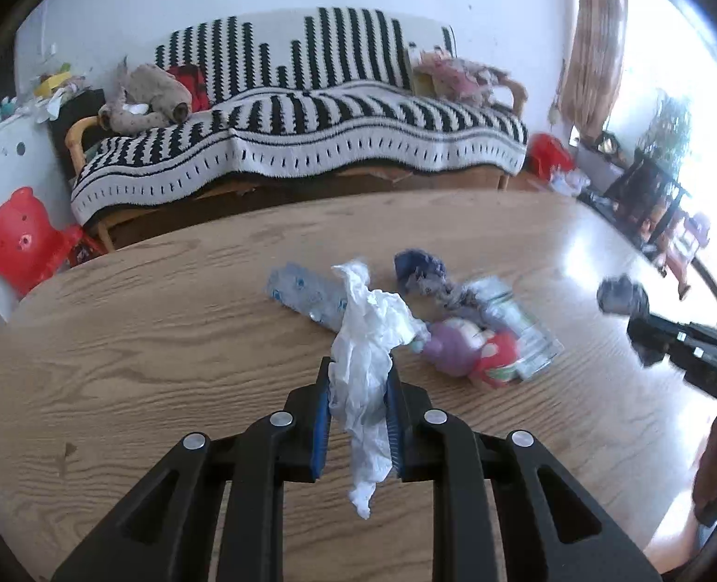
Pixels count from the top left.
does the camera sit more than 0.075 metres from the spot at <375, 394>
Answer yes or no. Yes.
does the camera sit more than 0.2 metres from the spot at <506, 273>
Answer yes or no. Yes.
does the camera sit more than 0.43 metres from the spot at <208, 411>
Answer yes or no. No.
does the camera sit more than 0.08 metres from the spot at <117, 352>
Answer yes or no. Yes.
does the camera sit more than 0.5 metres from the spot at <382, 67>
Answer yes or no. Yes.
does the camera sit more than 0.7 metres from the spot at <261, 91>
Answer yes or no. Yes.
